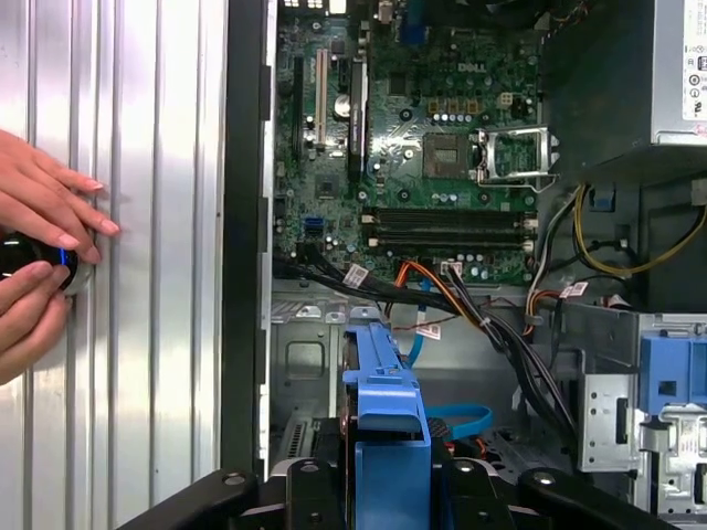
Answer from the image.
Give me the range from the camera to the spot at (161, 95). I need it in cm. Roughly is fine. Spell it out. Forty-two centimetres.
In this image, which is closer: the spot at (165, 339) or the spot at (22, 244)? The spot at (22, 244).
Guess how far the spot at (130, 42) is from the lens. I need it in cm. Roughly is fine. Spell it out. Forty-two centimetres.
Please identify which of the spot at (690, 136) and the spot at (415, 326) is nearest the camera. The spot at (690, 136).
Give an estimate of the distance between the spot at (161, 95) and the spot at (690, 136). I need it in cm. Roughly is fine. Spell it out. Forty-three centimetres.
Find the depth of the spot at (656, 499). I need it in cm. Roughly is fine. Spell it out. Twenty-seven centimetres.
